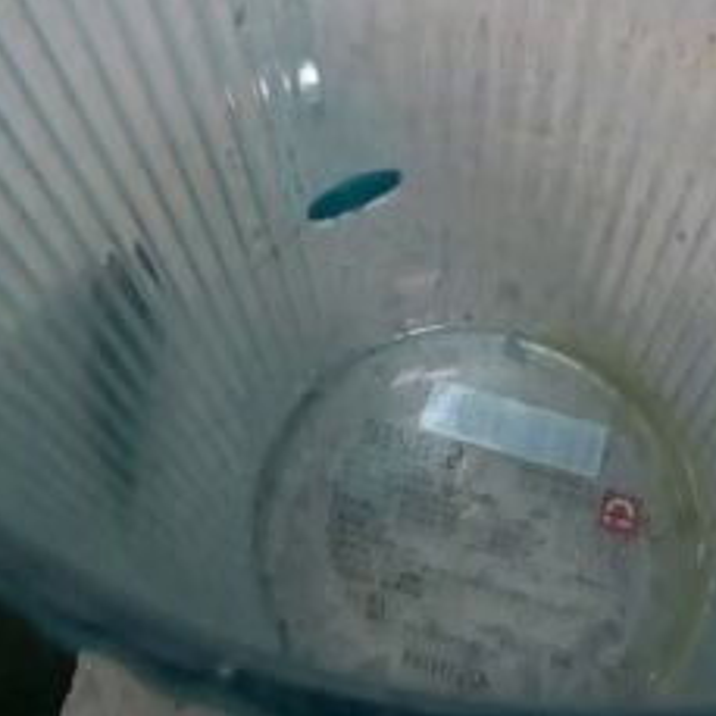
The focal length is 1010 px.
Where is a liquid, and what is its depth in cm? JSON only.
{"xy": [483, 564], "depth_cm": 13.9}
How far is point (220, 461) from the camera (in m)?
0.131
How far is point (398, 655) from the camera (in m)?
0.135
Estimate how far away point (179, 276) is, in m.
0.120
